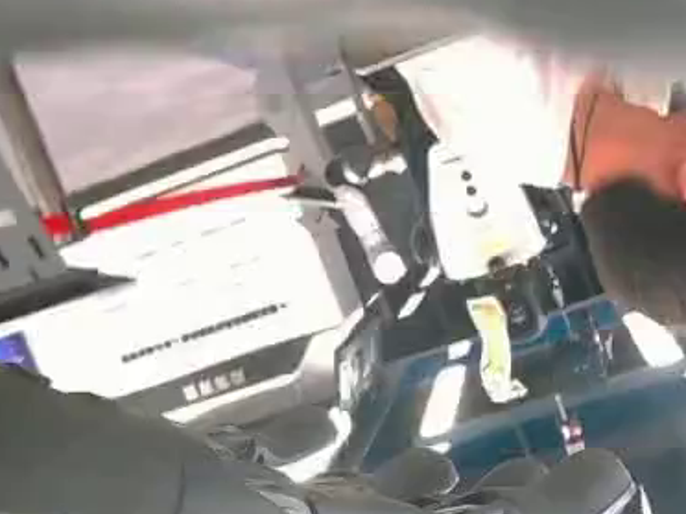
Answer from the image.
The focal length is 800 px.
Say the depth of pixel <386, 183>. 229 cm
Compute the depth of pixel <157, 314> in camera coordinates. 720 cm
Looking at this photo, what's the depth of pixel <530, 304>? 224 cm
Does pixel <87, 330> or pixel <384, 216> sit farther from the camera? Pixel <87, 330>
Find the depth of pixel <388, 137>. 237 cm
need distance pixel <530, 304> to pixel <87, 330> 580 cm
